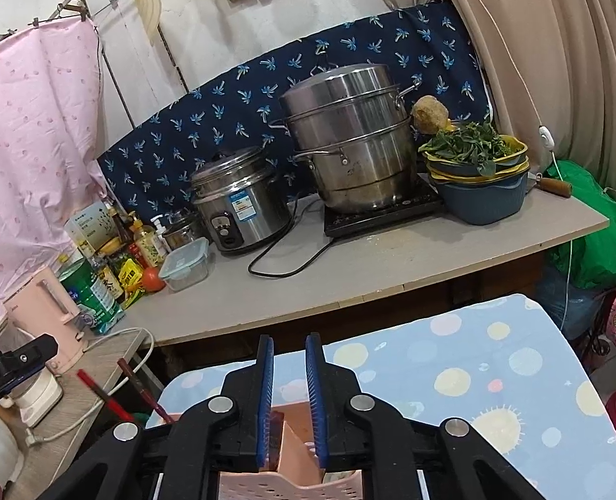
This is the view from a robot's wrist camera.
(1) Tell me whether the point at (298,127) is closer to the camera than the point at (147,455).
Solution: no
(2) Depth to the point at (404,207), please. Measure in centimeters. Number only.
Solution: 65.8
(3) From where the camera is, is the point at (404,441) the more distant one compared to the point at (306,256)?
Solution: no
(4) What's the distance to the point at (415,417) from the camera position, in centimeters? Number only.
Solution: 30.6
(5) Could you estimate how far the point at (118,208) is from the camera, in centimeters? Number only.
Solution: 111.1
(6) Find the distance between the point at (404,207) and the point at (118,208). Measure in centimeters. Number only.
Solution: 110.4
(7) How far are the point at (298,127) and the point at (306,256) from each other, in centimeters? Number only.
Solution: 29.5
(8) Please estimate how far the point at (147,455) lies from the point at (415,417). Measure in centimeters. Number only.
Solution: 33.4
